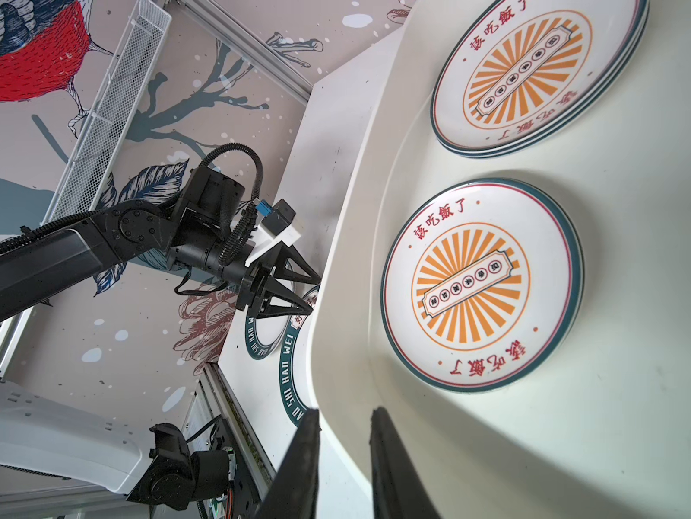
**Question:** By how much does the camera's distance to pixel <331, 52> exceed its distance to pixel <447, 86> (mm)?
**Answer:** 307

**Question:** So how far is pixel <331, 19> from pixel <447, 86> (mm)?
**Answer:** 373

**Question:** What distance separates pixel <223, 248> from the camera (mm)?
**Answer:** 386

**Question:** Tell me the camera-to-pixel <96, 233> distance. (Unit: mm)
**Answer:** 320

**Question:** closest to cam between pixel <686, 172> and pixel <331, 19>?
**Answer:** pixel <686, 172>

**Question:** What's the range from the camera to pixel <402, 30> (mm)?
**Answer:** 329

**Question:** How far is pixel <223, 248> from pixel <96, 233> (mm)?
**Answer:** 132

